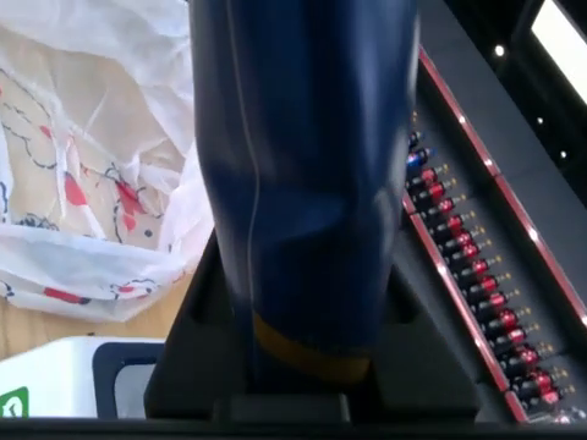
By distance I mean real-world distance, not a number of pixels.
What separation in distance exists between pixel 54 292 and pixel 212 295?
186 mm

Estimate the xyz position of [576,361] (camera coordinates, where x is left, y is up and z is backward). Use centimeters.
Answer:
(-120.4, -60.5, -180.9)

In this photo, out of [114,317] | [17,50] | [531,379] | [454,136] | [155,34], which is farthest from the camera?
[454,136]

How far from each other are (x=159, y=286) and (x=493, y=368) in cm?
187.1

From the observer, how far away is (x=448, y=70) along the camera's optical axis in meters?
2.206

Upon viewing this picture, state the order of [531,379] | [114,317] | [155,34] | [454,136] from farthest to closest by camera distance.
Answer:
1. [454,136]
2. [531,379]
3. [155,34]
4. [114,317]

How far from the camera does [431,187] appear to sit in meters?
2.038

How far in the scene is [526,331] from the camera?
184.1cm

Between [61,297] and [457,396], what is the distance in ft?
0.755

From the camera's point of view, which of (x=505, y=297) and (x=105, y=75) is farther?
(x=505, y=297)

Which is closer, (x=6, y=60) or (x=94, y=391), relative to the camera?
(x=94, y=391)

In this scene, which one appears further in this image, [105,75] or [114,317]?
[105,75]

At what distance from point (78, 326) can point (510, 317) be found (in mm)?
1984

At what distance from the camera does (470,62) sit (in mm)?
2227

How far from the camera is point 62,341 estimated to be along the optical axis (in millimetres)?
175

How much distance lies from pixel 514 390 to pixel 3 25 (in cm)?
208.0

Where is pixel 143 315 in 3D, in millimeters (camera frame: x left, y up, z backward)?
(124, -79, -320)

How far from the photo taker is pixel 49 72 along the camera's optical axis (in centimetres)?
33.4

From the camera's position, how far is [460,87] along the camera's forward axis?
2178mm

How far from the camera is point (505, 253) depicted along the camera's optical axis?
6.346ft

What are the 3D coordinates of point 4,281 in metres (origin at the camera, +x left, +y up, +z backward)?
(0.153, -0.033, -0.199)

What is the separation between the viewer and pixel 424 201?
2023 millimetres

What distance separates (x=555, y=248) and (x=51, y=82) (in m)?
2.155
